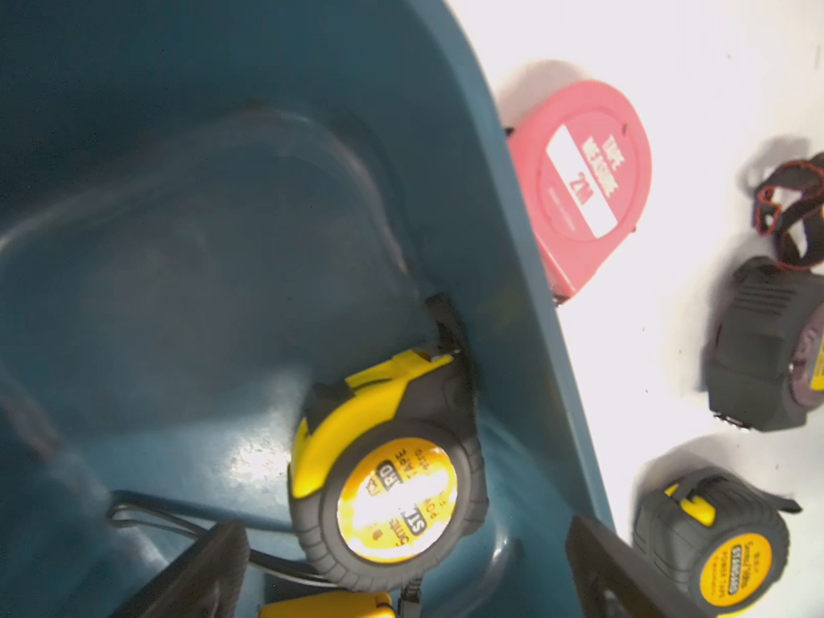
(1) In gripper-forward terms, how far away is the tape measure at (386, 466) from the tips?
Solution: 0.024 m
